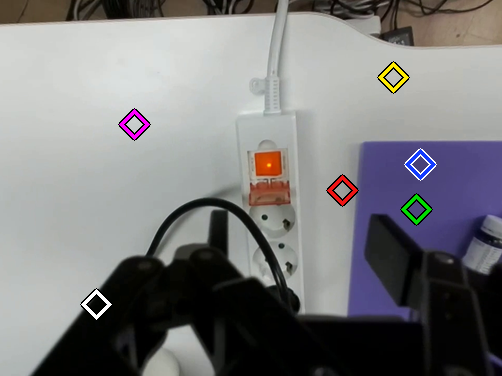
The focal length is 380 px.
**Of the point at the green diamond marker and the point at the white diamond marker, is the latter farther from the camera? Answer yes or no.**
no

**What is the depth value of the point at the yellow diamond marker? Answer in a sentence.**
Relative to the camera, the point at the yellow diamond marker sits at a depth of 0.328 m.

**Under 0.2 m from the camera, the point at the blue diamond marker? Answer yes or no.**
no

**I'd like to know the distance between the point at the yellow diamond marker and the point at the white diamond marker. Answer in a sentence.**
The point at the yellow diamond marker and the point at the white diamond marker are 0.307 m apart.

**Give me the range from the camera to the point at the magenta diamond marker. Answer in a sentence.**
The point at the magenta diamond marker appears at a camera distance of 0.349 m.

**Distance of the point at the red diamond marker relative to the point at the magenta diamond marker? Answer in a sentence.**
The estimated distance from the point at the red diamond marker to the point at the magenta diamond marker is 0.201 m.

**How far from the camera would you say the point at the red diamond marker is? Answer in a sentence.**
The z-distance from the camera to the point at the red diamond marker is 0.357 m.

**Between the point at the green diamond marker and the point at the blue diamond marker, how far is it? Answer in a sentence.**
A straight line from the point at the blue diamond marker to the point at the green diamond marker would be 0.042 m long.

